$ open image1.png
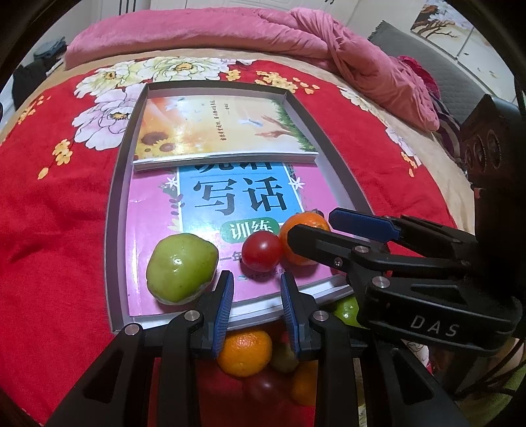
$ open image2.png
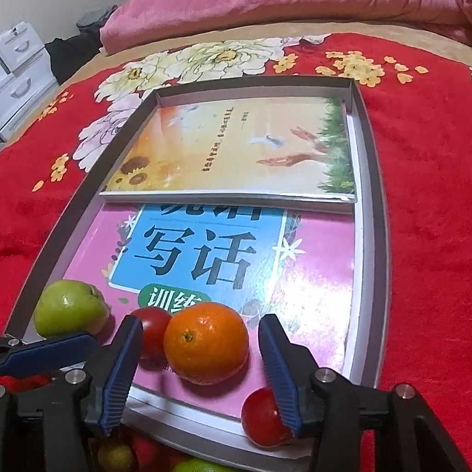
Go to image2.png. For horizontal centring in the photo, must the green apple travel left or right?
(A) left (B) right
B
